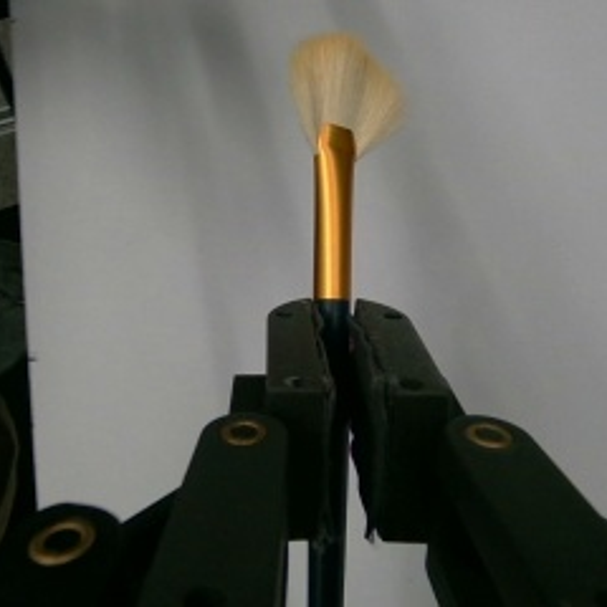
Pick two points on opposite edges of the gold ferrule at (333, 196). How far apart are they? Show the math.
Real size ≈ 2.8 cm
Opposite edges: (330, 296), (336, 124)
Size in pixels = √((336 − 330)² + (296 − 124)²) = 172 px
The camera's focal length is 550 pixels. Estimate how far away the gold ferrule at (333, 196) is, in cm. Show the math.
Depth = focal length × real size ÷ size in pixels = 550 × 2.8 ÷ 172 = 9.0 cm
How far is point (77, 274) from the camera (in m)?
0.225
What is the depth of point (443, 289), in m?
0.201
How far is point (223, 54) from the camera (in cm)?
27.0
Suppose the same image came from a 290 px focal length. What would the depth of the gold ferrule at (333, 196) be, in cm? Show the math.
Depth = focal length × real size ÷ size in pixels = 290 × 2.8 ÷ 172 = 4.7 cm
